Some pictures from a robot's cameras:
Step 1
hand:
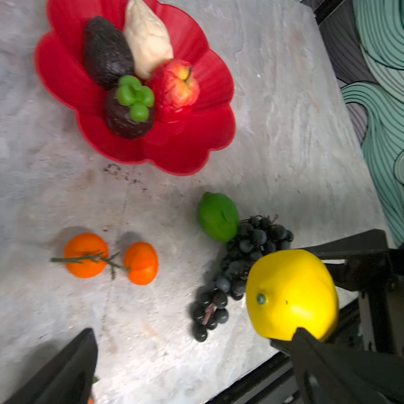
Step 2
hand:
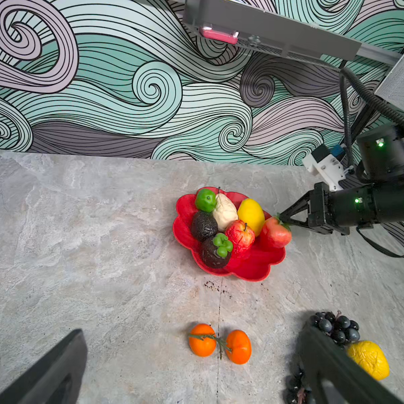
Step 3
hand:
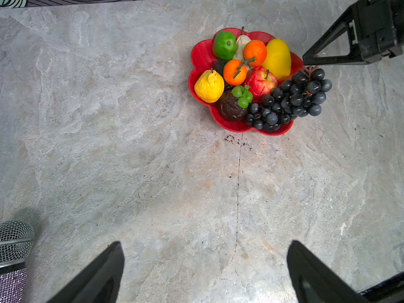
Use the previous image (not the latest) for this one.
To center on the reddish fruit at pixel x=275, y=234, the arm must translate right.
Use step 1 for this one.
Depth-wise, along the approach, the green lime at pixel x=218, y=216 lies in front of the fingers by 19 cm.
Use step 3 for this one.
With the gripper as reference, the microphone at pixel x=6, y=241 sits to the left.
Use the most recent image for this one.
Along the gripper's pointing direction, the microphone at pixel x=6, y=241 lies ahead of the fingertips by 10 cm.
